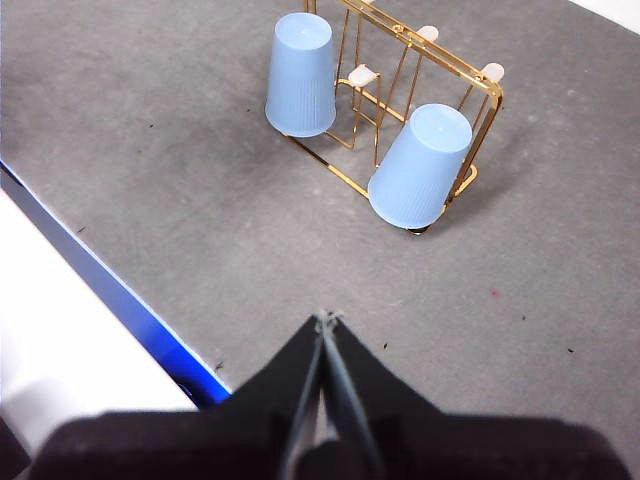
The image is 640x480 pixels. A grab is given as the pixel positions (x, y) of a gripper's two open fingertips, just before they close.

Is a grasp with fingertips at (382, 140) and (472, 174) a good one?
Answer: Yes

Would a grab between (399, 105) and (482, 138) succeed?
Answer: No

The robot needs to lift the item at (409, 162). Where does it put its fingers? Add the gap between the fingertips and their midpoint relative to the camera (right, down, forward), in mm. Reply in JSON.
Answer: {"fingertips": [[382, 142], [471, 173]], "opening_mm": 85, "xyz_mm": [90, -73, 411]}

